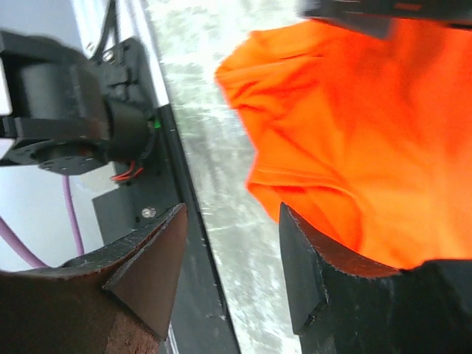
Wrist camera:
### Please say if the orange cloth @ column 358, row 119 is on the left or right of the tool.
Right

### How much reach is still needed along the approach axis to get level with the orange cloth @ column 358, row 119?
4.0 inches

